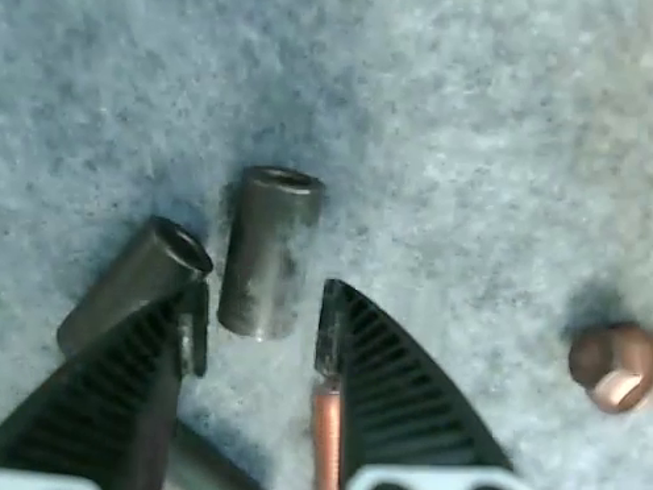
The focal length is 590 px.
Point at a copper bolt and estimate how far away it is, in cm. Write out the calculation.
Location: (612, 361)
Endpoints: (614, 327), (614, 412)
Span in pixels = 412 - 327 = 85 px
Physical span ≈ 1.9 cm
Depth = focal length × physical span / span in pixels = 590 × 1.9 / 85 = 13.2 cm
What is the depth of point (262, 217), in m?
0.12
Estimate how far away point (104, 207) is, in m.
0.14
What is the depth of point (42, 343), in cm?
14.3
